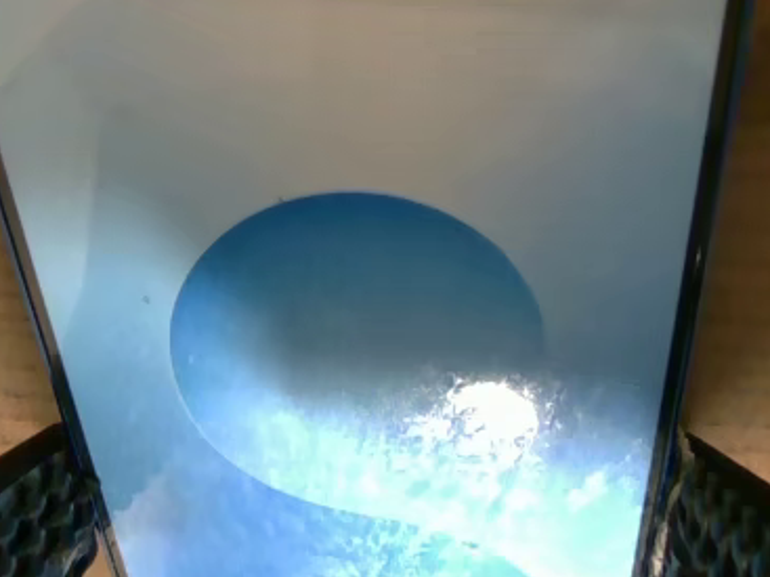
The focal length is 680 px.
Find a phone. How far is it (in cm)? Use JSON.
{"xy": [351, 105], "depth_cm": 6.9}
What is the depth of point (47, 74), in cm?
7.0
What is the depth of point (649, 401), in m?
0.082
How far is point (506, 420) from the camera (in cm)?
8.3
